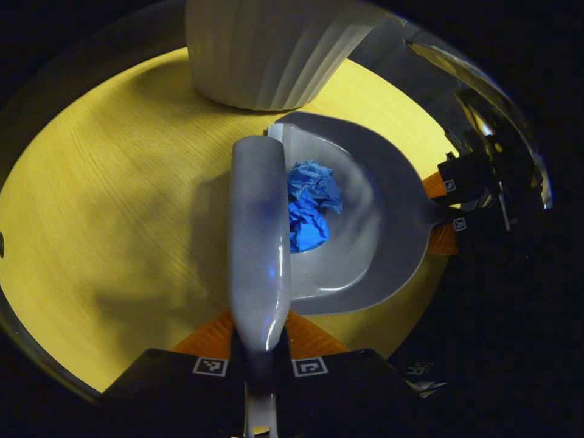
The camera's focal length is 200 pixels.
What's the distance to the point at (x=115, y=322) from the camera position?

11 cm

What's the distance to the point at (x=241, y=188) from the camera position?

11 cm

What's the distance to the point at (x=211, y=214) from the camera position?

17 cm

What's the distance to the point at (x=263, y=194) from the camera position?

11 cm

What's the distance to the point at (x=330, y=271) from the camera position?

19 cm

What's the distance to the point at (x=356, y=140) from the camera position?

21 cm

